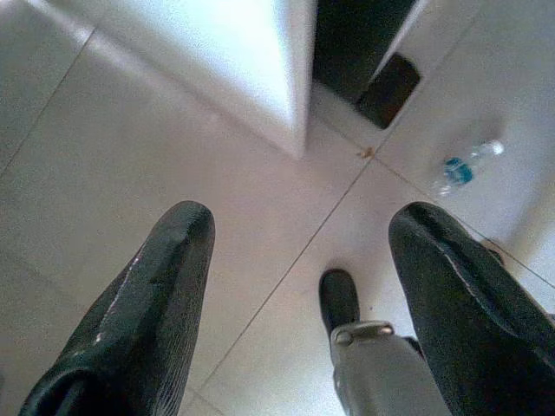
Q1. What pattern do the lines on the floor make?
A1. Thin dark lines cross the pale floor, dividing it into large tiles.

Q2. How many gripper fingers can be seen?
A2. Two gripper fingers.

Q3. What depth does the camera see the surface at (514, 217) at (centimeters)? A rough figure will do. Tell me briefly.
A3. Roughly 64 cm.

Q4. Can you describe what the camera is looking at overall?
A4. The camera looks down at a pale tiled floor, with two dark gripper fingers reaching in from the bottom. A clear plastic bottle lies on its side at the right, and a white upright surface with a dark gap beside it is at the top. Someone's dark shoe and light grey clothing can be seen near the bottom.

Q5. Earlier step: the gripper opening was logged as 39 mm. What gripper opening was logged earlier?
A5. 39 mm.

